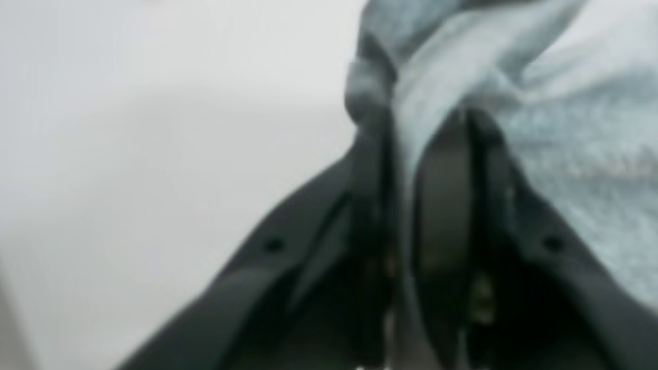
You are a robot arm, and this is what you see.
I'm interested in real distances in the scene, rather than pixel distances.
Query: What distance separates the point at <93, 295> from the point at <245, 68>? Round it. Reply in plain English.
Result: Looks like 16 cm.
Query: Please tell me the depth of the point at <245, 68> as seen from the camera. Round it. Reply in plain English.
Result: 30 cm.
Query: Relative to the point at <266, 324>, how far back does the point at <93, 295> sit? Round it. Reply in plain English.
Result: 28 cm behind.
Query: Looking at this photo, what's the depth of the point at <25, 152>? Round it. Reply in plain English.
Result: It's 37 cm away.
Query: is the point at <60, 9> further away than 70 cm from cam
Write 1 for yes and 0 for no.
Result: 0
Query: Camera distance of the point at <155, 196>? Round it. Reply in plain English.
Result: About 33 cm.
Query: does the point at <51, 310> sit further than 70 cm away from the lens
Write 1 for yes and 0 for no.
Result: 0
